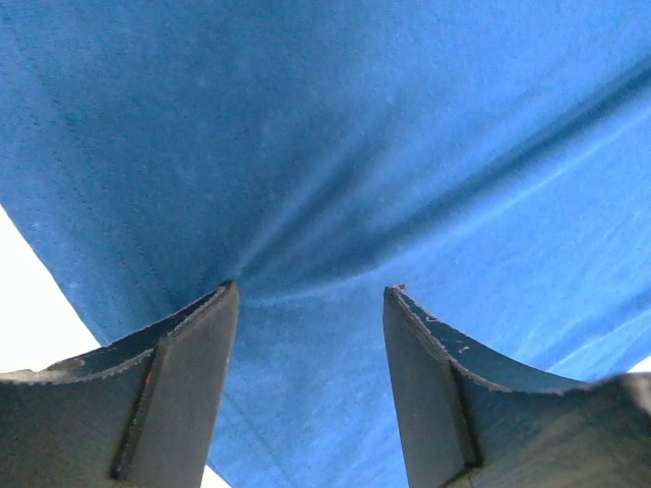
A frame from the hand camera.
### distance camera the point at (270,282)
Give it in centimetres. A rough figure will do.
15 centimetres

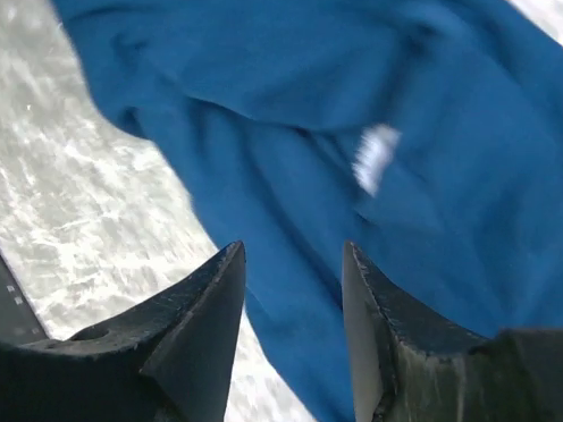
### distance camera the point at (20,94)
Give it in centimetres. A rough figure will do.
32 centimetres

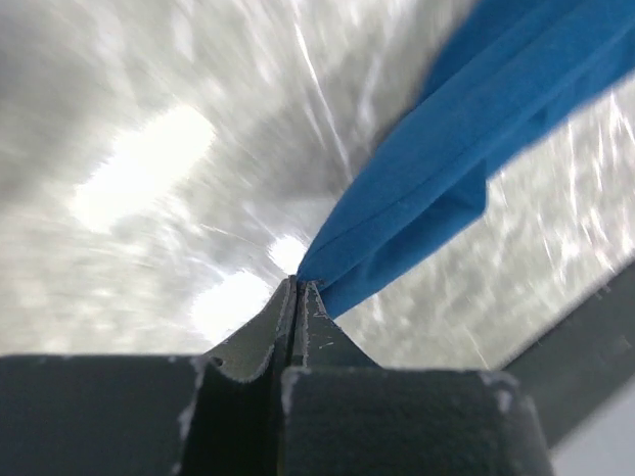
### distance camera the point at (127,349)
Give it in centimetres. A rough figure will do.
30 centimetres

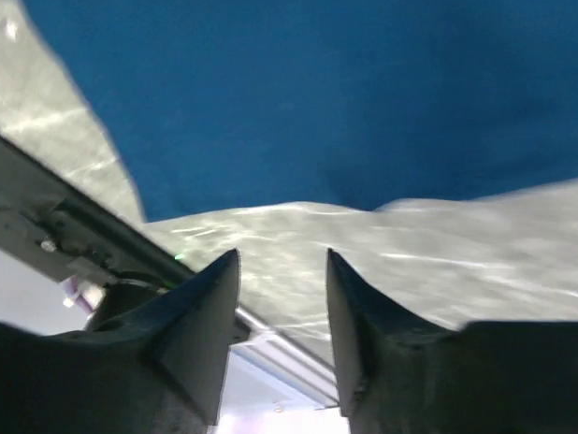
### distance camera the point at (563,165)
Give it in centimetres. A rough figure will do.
17 centimetres

